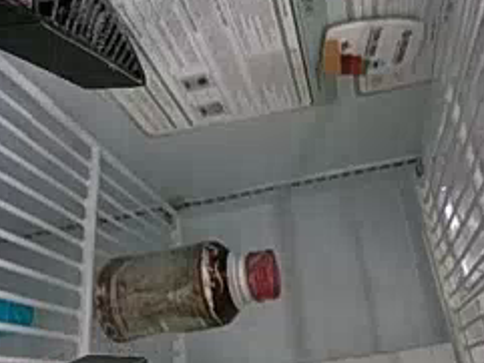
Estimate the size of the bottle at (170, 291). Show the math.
Real size ≈ 12.9 cm
Endpoints: (96, 305), (277, 272)
Size in the image = sqrt((277 - 96)^2 + (305 - 272)^2) = 184 px
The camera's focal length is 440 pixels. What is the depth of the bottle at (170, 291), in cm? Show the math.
Depth = focal length * real size / size in the image = 440 * 12.9 / 184 = 30.8 cm
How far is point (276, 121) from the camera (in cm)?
37.7
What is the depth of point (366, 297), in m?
0.457
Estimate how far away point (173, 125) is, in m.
0.361
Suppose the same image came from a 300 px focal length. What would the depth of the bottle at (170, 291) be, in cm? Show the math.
Depth = focal length * real size / size in the image = 300 * 12.9 / 184 = 21.0 cm
